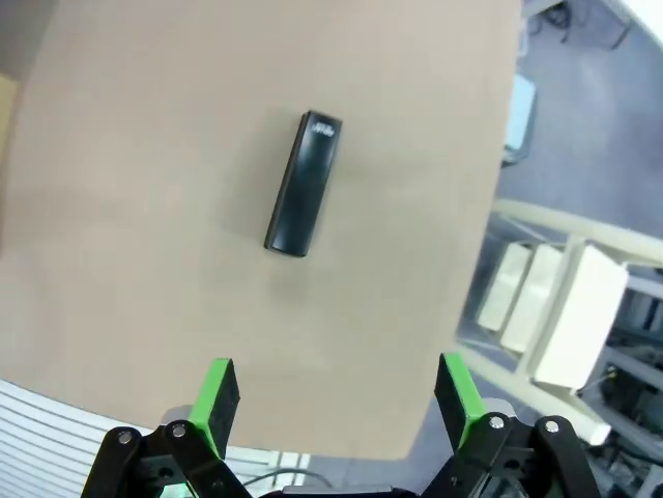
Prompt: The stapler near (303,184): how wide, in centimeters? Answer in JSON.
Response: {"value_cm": 3.1}

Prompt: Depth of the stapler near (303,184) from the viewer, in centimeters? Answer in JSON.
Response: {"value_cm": 26.8}

